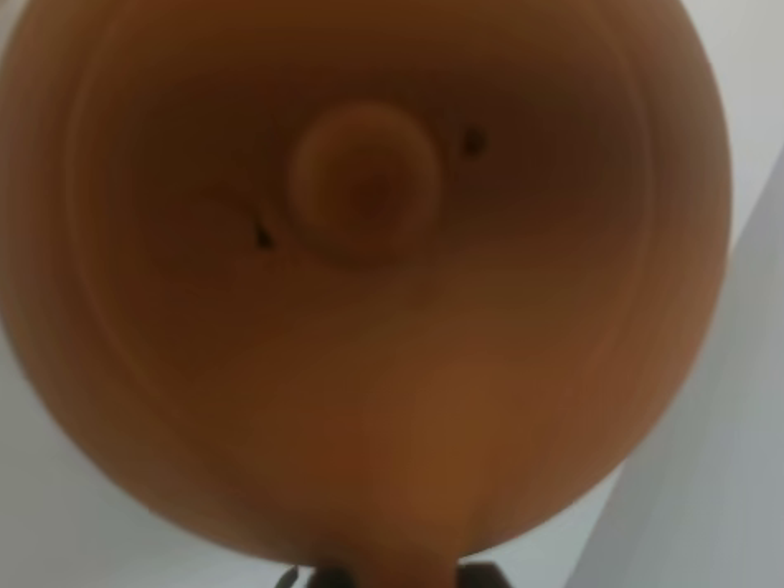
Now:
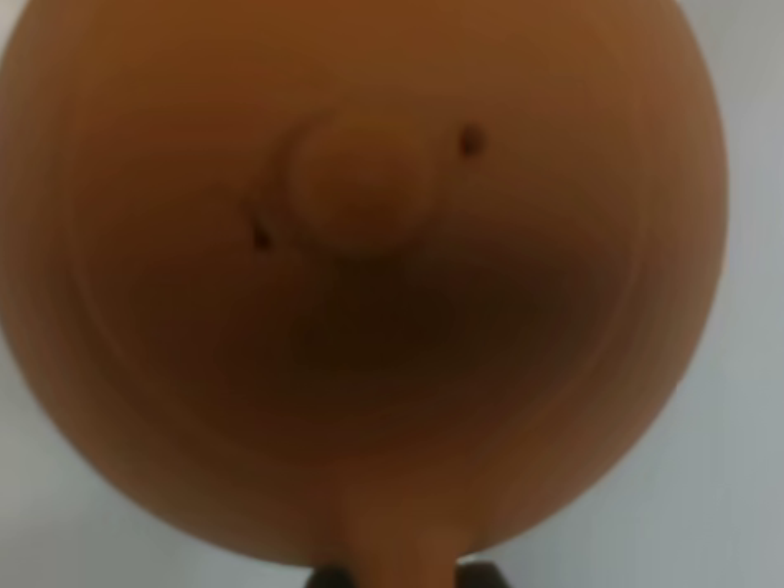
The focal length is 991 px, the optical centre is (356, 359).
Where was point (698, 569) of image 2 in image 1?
out of view
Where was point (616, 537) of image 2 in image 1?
out of view
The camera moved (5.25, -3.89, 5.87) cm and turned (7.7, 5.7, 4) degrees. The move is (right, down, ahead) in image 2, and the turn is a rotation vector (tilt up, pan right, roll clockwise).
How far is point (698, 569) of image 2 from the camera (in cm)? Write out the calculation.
Match in image 1: out of view, so can't triangulate
Depth by eye: about 36.7 cm
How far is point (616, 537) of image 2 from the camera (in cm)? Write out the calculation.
Match in image 1: out of view, so can't triangulate
Depth by eye: about 38.4 cm
